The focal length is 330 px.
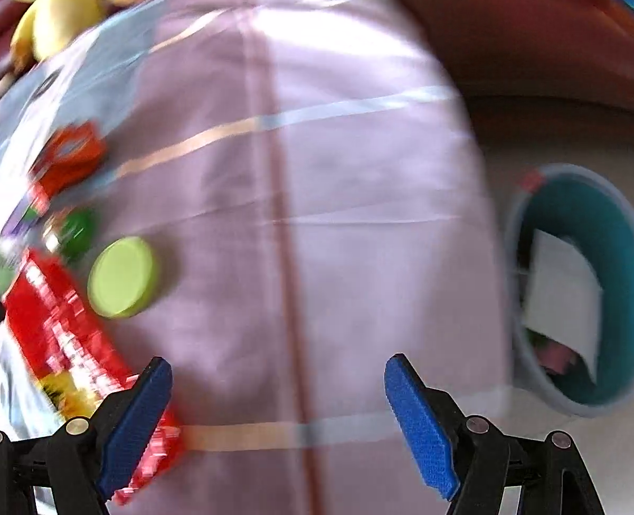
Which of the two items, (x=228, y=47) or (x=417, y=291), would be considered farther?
(x=228, y=47)

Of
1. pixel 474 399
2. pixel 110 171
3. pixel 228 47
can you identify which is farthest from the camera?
pixel 228 47

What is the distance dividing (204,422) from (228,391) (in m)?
0.03

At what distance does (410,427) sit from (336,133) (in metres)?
0.18

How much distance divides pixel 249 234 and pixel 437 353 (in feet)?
0.42

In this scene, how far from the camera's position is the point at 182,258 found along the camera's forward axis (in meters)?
0.20

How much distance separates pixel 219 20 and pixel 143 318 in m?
0.33

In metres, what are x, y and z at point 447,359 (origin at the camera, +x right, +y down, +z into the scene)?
(0.069, 0.051, 0.153)

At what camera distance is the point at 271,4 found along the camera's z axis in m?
0.29

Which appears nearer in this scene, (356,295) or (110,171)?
(356,295)

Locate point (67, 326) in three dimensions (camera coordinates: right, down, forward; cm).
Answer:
(-17.6, 4.8, 17.7)

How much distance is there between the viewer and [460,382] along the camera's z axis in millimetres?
148

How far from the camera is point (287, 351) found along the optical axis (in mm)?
167

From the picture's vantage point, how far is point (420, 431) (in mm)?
80

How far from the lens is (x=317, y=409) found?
155 millimetres

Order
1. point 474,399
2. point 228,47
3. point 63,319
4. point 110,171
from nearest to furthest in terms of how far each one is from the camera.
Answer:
point 474,399
point 63,319
point 110,171
point 228,47

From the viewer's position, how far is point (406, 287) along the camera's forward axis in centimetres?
16.8

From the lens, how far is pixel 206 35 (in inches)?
11.41

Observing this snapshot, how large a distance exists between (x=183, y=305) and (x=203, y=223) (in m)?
0.06

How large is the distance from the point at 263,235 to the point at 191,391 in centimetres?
10.2

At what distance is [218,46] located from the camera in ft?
0.91

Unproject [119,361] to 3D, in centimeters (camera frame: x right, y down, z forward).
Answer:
(-12.5, 6.6, 17.1)
